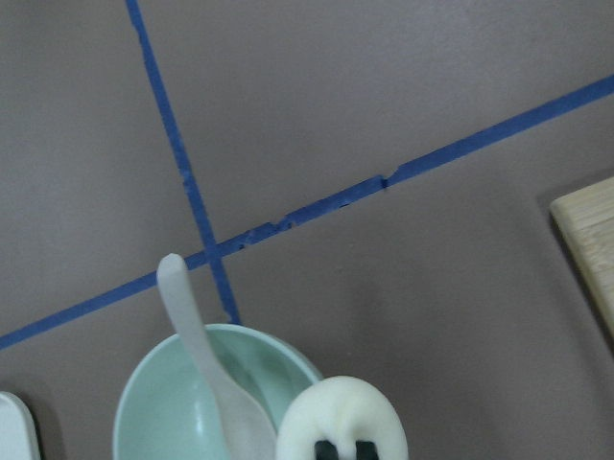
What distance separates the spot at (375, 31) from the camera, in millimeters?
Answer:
The spot at (375, 31) sits about 290 mm away.
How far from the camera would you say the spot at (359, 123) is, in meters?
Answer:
Depth: 0.287 m.
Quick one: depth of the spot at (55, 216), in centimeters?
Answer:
It's 35.3 cm away.
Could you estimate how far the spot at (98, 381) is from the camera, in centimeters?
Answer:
It's roughly 32.5 cm from the lens.
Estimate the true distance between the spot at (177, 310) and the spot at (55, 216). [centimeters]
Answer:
Around 18.5 cm.
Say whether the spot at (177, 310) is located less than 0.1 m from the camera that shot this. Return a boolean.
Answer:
false
